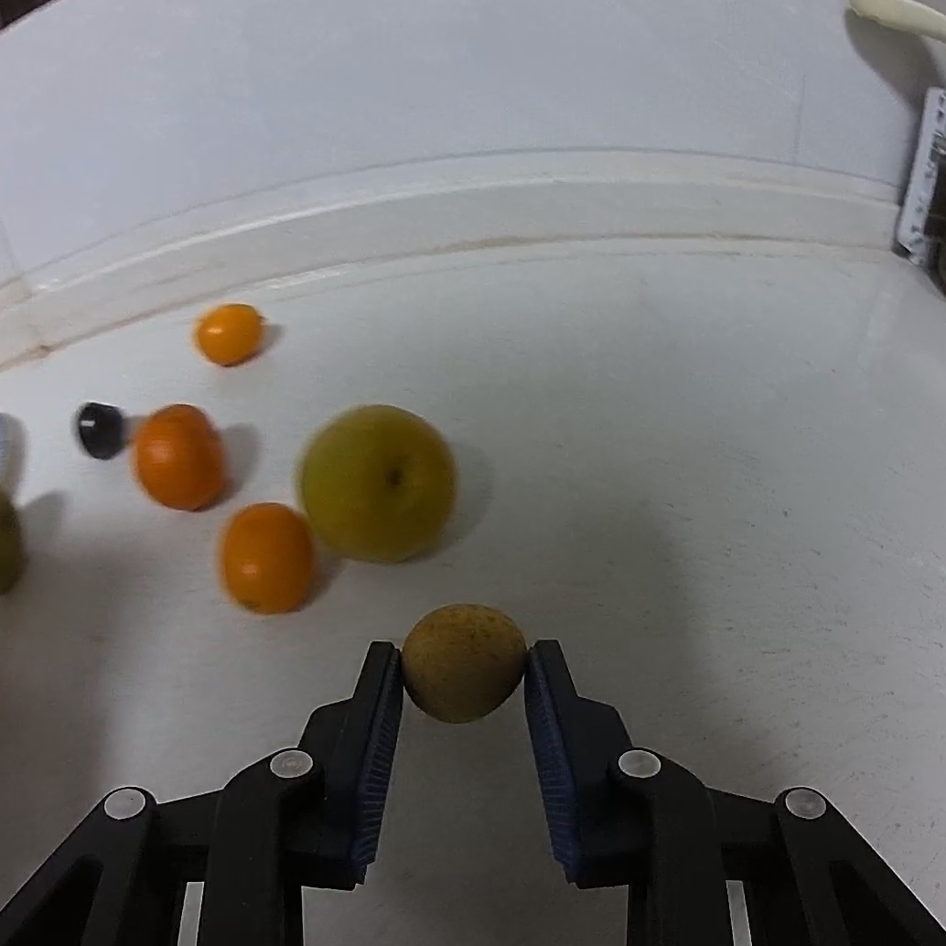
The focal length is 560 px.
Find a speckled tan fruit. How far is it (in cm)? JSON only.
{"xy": [467, 650], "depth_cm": 10.9}
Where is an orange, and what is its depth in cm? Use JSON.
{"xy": [269, 539], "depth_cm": 15.8}
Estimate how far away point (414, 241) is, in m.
0.332
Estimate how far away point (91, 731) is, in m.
0.144
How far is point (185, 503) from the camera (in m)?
0.192
